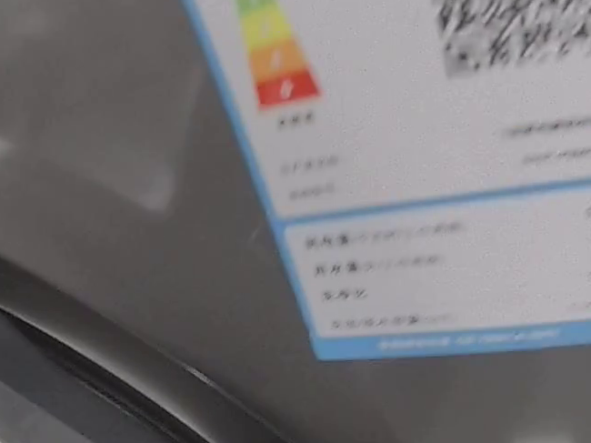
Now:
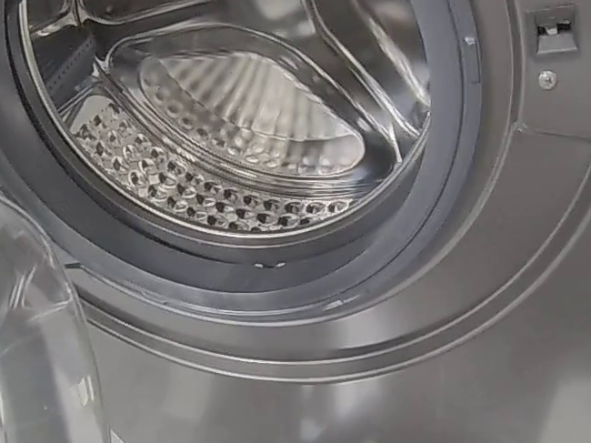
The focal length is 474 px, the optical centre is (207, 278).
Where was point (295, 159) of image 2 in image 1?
hidden
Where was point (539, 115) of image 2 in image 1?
out of view
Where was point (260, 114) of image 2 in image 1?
hidden
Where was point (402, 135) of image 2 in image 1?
hidden
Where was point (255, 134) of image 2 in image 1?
hidden
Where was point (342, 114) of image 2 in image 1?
hidden
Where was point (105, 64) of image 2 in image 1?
hidden
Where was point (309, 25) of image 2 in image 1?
hidden
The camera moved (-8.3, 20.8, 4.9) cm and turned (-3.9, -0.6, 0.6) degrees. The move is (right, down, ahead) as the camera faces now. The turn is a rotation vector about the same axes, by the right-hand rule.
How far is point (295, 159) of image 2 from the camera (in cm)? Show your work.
Same point in image 1: hidden, so can't triangulate
Depth by eye ≈ 54.5 cm
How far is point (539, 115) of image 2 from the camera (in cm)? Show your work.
Same point in image 1: out of view, so can't triangulate
Depth by eye ≈ 17.8 cm
